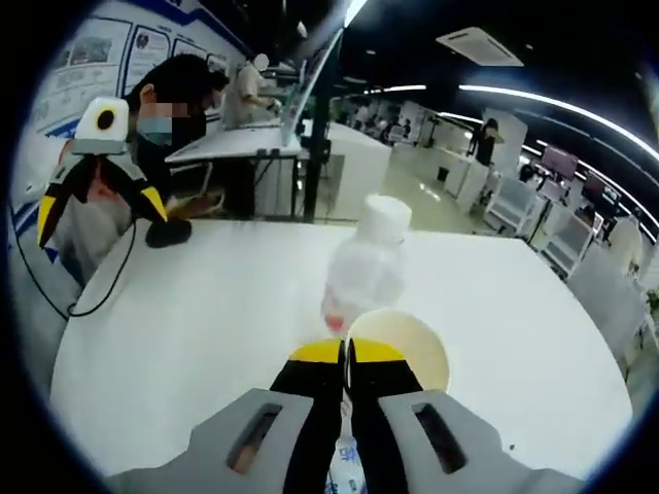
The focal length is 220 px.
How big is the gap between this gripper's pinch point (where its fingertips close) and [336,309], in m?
0.032

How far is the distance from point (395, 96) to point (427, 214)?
344.9 cm

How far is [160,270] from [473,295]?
1.747 feet

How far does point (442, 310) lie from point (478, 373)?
0.386 ft

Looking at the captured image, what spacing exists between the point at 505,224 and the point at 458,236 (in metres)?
2.207

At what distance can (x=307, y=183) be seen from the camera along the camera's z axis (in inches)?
22.09

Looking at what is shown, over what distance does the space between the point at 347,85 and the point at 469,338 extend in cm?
528.1

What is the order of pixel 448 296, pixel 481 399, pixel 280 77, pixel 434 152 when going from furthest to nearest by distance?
1. pixel 434 152
2. pixel 280 77
3. pixel 448 296
4. pixel 481 399

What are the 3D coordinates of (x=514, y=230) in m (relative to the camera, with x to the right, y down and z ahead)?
(2.013, -0.123, 1.949)

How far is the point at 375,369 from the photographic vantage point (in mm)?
73

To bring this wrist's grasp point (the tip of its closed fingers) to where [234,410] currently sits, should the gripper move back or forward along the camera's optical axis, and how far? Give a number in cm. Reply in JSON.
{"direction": "back", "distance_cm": 8.4}

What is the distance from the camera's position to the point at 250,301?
10.11 inches

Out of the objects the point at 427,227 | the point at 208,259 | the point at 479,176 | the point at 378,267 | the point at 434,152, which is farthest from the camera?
the point at 434,152

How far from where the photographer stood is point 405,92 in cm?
414.7

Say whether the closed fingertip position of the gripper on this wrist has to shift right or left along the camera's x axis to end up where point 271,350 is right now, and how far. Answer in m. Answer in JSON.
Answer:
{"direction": "left", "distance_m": 0.087}

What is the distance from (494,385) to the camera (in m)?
0.183

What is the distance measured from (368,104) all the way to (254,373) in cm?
539.1

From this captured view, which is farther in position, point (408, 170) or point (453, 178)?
point (408, 170)

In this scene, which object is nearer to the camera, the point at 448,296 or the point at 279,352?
the point at 279,352

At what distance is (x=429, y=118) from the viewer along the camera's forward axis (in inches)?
169.71

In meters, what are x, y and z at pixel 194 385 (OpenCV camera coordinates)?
(-0.148, 0.146, 0.144)

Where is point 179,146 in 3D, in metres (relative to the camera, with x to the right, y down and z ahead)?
(-0.366, -0.213, 0.357)

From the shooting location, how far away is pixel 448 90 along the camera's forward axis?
149.01 inches

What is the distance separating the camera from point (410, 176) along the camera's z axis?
13.633 ft

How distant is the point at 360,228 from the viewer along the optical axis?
138 millimetres

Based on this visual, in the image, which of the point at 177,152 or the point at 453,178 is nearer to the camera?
the point at 177,152

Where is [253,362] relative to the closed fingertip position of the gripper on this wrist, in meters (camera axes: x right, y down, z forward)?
(-0.103, 0.073, 0.061)
